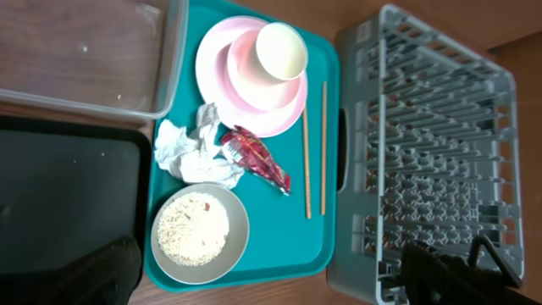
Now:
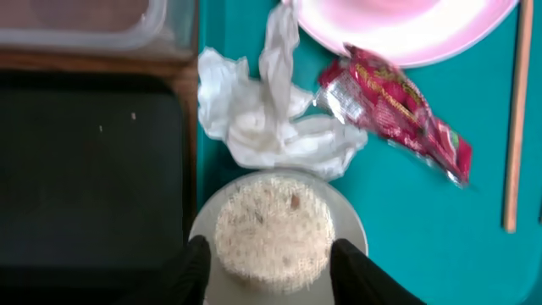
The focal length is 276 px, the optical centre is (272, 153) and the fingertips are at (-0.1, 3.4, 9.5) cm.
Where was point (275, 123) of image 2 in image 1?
[205, 159]
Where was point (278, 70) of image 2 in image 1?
[209, 134]
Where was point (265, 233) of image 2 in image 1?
[191, 226]
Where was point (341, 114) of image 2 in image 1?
[231, 159]
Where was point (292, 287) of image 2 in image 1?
[205, 260]
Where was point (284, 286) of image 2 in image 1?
[200, 260]
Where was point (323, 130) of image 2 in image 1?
[225, 165]
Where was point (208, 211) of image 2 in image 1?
[156, 217]
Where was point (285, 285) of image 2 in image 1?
[201, 259]
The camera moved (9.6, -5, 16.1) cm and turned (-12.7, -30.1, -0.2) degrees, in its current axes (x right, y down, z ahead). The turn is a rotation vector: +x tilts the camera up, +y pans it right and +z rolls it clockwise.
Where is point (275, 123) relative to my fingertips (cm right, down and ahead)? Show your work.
Match in image 1: (205, 159)
Lens distortion: small
With the camera's turn undone = (205, 159) rotated by (12.7, 30.1, 0.2) degrees = (354, 95)
Shift in x = 354 − 275 = 79 px
Pixels from centre = 354 − 272 = 82 px
Depth = (focal length × move right − pixels from centre × move ahead) / shift = (276 × 9.6 − 82 × 16.1) / 79 = (2649.6 − 1320.2) / 79 = 1329.4 / 79 = 16.8 cm
Right of the camera = (x − centre x) × depth / focal length = (275 − 272) × 16.8 / 276 = 0.2 cm
Down from the camera = (y − centre y) × depth / focal length = (123 − 153) × 16.8 / 276 = -1.8 cm
From the fingertips = (right, down, depth) − fingertips = (0.2, -1.8, 16.8) − (-0.1, 3.4, 9.5) = (0.3, -5.2, 7.3) cm
Between the fingers? no
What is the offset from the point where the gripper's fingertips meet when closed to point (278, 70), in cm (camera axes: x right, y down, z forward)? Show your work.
Match in image 1: (209, 134)
Lens distortion: small
With the camera's turn undone = (209, 134) rotated by (12.7, 30.1, 0.2) degrees = (359, 68)
Shift in x = 359 − 278 = 81 px
Pixels from centre = 359 − 272 = 87 px
Depth = (focal length × move right − pixels from centre × move ahead) / shift = (276 × 9.6 − 87 × 16.1) / 81 = (2649.6 − 1400.7) / 81 = 1248.9 / 81 = 15.4 cm
Right of the camera = (x − centre x) × depth / focal length = (278 − 272) × 15.4 / 276 = 0.3 cm
Down from the camera = (y − centre y) × depth / focal length = (70 − 153) × 15.4 / 276 = -4.6 cm
From the fingertips = (right, down, depth) − fingertips = (0.3, -4.6, 15.4) − (-0.1, 3.4, 9.5) = (0.4, -8.0, 5.9) cm
Between the fingers? no
